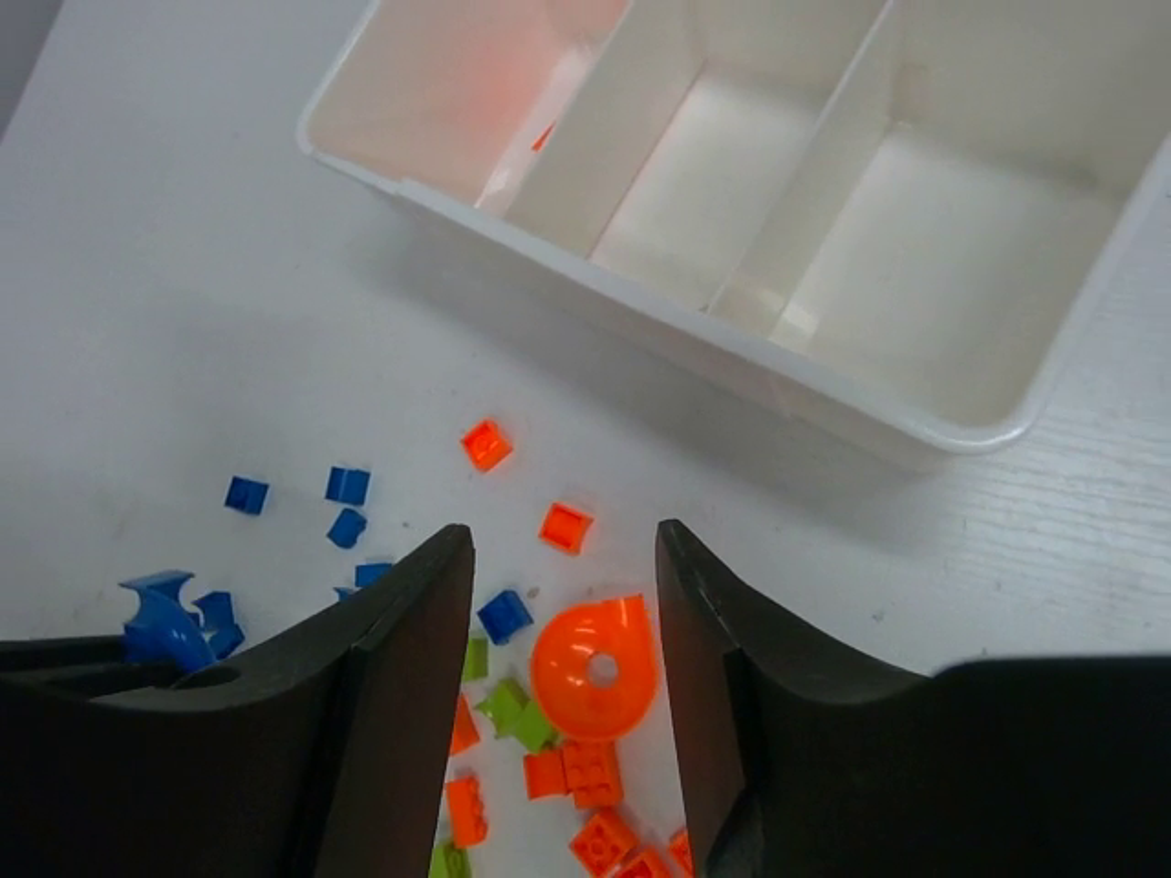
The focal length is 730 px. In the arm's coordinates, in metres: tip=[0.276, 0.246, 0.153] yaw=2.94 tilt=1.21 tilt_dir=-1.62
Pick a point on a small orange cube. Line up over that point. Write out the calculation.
Small orange cube: pixel (568, 525)
Going straight down, the gripper lands at: (709, 597)
Offset right in the image: about -0.053 m
Offset up in the image: about 0.029 m
Image right, in the arm's axes = (cos(yaw), sin(yaw)) = (cos(2.94), sin(2.94)) = (-0.980, 0.200)
Image up, in the arm's axes = (-sin(yaw), cos(yaw)) = (-0.200, -0.980)
Move = offset right * image right + offset up * image up = -0.053 * (-0.980, 0.200) + 0.029 * (-0.200, -0.980) = (0.046, -0.039) m
Target = tip + move = (0.276, 0.246) + (0.046, -0.039) = (0.322, 0.207) m
Distance to move = sqrt(0.046^2 + (-0.039)^2) = 0.060 m
Lined up before moving (within 0.02 m)? 0.060 >= 0.02, so no
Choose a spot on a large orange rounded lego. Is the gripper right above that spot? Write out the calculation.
Large orange rounded lego: pixel (595, 677)
Going straight down, the gripper lands at: (709, 597)
Offset right in the image: about -0.043 m
Offset up in the image: about -0.028 m
Image right, in the arm's axes = (cos(yaw), sin(yaw)) = (cos(2.94), sin(2.94)) = (-0.980, 0.200)
Image up, in the arm's axes = (-sin(yaw), cos(yaw)) = (-0.200, -0.980)
Move = offset right * image right + offset up * image up = -0.043 * (-0.980, 0.200) + (-0.028) * (-0.200, -0.980) = (0.048, 0.019) m
Target = tip + move = (0.276, 0.246) + (0.048, 0.019) = (0.324, 0.265) m
Distance to move = sqrt(0.048^2 + 0.019^2) = 0.052 m
Lined up (within 0.02 m)? 0.052 >= 0.02, so no
